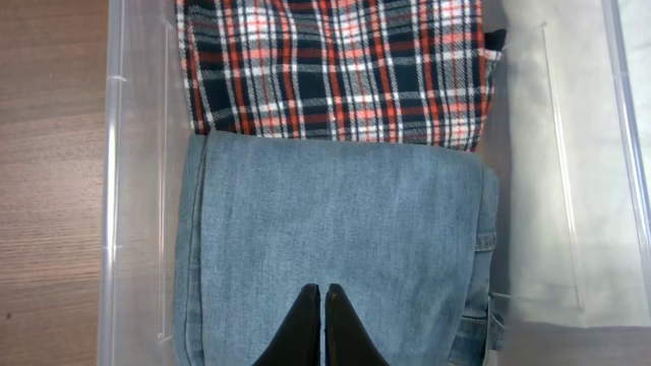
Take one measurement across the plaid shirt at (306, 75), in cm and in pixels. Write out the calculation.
Real span ≈ 21.9 cm
Edge pixels: (184, 75), (489, 75)
Span in the image = 489 - 184 = 305 px
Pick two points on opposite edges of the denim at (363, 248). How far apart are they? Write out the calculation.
Real span ≈ 21.3 cm
Edge pixels: (177, 248), (491, 248)
Span in the image = 491 - 177 = 314 px
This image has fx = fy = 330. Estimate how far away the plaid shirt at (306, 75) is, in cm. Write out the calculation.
Depth = focal length * real span / span in the image = 330 * 21.9 / 305 = 23.7 cm
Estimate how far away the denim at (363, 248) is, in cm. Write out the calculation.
Depth = focal length * real span / span in the image = 330 * 21.3 / 314 = 22.4 cm
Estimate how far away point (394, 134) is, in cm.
24.5
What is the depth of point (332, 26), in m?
0.249
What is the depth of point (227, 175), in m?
0.212
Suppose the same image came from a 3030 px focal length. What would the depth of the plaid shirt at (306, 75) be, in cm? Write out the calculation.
Depth = focal length * real span / span in the image = 3030 * 21.9 / 305 = 217.6 cm
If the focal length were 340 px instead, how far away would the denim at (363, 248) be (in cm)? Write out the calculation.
Depth = focal length * real span / span in the image = 340 * 21.3 / 314 = 23.1 cm
